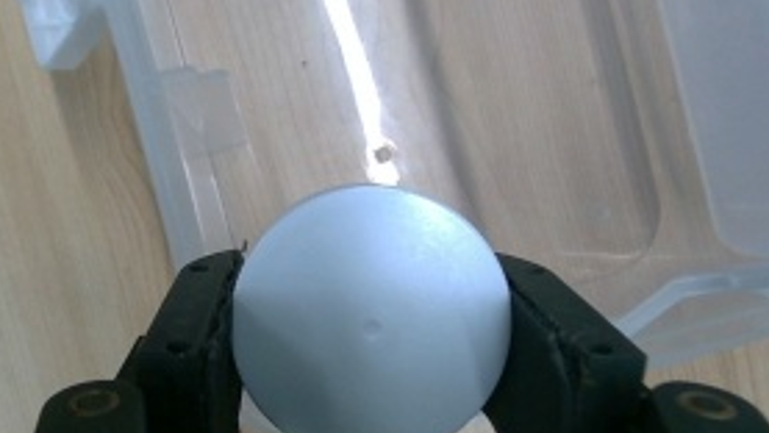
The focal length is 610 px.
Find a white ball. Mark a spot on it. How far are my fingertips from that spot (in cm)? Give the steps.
Where the fingertips would meet: at (354, 295), depth ~ 11.2 cm
White ball: at (367, 317), depth ~ 8.5 cm
Ahead = object depth - fingertip depth = 8.5 - 11.2 = -2.7 cm
Right of the fingertips ~ 0.0 cm
Down from the fingertips ~ 0.2 cm
Straight-line distance = sqrt(ahead**2 + right**2 + down**2) = sqrt((-2.7)**2 + 0.0**2 + 0.2**2) = 2.7 cm
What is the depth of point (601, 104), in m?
0.249
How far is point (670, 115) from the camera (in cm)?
25.0
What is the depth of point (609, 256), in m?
0.250
